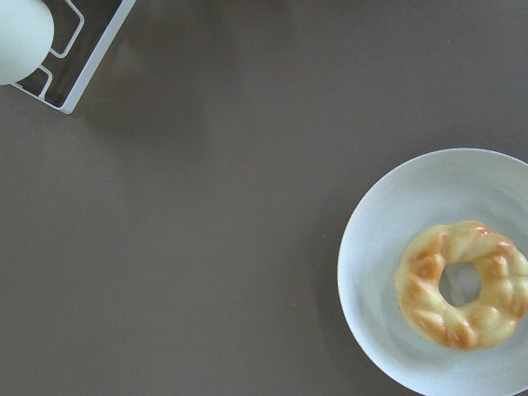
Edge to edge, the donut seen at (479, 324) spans 4.1 inches.
